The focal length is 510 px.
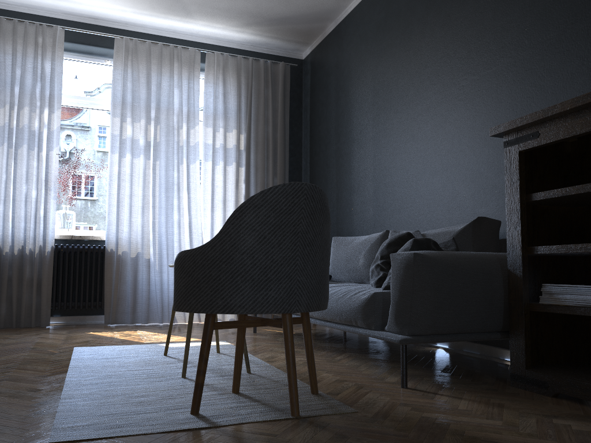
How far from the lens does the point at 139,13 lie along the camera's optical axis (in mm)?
4974

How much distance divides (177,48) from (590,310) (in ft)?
14.9

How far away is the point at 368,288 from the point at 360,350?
0.67 meters

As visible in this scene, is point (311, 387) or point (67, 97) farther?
point (67, 97)

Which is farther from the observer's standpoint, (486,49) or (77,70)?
(77,70)

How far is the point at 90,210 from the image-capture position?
514 centimetres

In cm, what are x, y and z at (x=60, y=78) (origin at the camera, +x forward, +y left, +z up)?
(478, 219, 141)

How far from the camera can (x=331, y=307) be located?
275 cm

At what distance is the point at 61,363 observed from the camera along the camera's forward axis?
2.78m

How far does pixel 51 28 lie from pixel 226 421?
447cm

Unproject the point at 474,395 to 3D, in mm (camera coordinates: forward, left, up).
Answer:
(2088, -731, -677)

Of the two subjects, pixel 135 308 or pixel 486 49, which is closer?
pixel 486 49

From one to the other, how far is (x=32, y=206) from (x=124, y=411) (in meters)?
3.40

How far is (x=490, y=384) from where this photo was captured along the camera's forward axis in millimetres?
2299

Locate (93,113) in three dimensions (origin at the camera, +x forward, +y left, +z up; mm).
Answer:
(5220, 2058, 1181)

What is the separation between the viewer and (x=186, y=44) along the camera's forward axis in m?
5.41

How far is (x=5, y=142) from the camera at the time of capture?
4.57 metres

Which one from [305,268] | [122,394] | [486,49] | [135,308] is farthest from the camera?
[135,308]

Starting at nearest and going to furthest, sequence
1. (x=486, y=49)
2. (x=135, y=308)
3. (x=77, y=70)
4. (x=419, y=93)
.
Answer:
(x=486, y=49) < (x=419, y=93) < (x=135, y=308) < (x=77, y=70)

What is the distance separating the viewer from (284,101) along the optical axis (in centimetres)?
555

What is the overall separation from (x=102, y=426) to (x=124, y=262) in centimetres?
339

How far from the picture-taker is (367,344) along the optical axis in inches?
141

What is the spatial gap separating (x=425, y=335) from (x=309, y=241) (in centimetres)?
79
